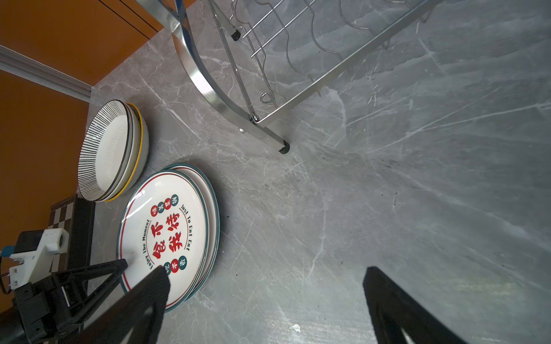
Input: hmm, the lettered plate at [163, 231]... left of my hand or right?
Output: Left for the lettered plate at [163, 231].
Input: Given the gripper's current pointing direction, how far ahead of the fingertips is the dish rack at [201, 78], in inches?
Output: Around 4 inches to go.
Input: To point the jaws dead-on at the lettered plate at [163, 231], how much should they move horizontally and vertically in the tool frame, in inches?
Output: You'd move 7 inches left and 6 inches down.
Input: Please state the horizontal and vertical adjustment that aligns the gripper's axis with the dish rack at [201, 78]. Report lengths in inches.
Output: You'd move 2 inches left and 3 inches up.
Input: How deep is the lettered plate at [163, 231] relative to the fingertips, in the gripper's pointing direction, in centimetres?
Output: That'd be 19 centimetres.
